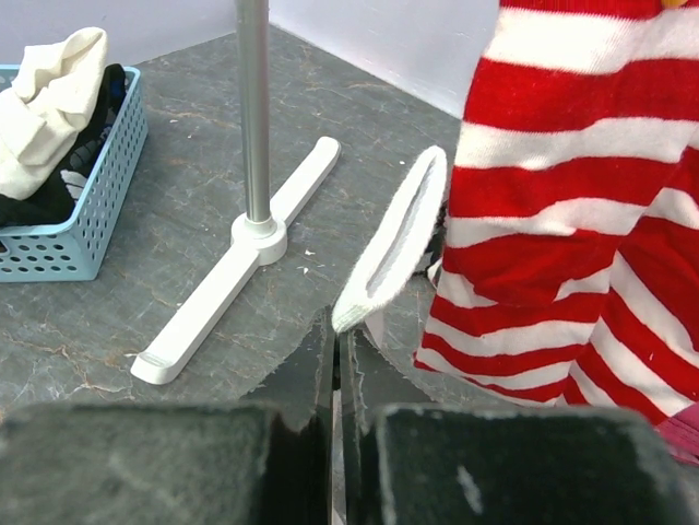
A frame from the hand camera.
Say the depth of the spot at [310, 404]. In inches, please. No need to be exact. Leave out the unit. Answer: 3
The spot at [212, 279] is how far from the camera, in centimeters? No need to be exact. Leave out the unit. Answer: 45
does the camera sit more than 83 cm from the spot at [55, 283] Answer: Nope
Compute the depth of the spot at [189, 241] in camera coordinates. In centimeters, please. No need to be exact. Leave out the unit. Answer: 51
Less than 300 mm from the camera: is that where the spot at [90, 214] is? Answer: Nope
